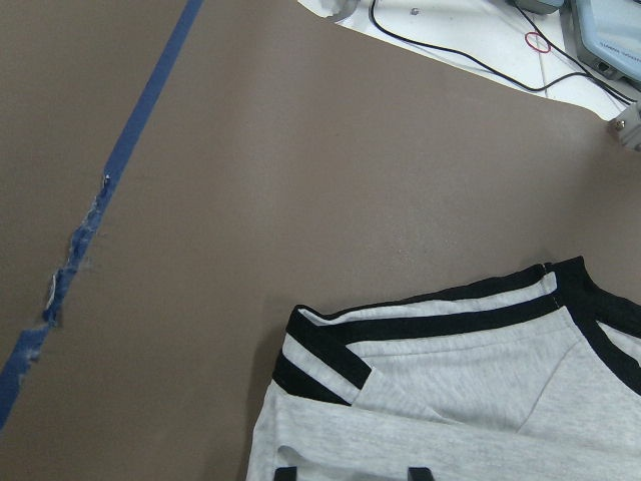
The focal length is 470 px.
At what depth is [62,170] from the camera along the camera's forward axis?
0.252m

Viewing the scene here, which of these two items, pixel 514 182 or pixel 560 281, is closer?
pixel 560 281

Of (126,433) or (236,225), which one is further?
(236,225)

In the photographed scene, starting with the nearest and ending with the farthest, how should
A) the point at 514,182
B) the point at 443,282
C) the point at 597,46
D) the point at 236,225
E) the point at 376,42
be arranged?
the point at 236,225 → the point at 443,282 → the point at 514,182 → the point at 376,42 → the point at 597,46

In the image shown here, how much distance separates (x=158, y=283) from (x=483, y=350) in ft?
0.605

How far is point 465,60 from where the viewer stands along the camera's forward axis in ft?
1.955

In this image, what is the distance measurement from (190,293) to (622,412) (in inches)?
10.23

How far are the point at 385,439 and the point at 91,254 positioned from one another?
17.1 cm

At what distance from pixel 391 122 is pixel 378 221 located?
3.54 inches

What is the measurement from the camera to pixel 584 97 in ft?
2.071

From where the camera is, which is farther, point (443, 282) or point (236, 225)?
point (443, 282)

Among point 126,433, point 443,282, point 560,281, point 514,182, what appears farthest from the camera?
point 514,182

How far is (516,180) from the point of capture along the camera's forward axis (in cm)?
34.9

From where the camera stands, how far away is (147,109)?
28.7 centimetres

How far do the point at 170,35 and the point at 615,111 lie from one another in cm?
59.9

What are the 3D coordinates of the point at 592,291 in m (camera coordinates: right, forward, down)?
(0.183, 0.314, 0.032)

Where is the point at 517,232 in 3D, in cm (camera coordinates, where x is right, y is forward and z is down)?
(13.6, 32.3, -0.7)

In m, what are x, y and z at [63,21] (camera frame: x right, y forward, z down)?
(-0.168, 0.302, -0.144)

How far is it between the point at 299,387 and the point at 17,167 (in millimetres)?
187

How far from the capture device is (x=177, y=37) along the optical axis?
0.323 meters

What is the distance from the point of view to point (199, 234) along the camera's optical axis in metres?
0.256

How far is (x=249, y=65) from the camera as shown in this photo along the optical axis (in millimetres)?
329

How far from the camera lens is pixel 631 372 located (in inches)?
11.51
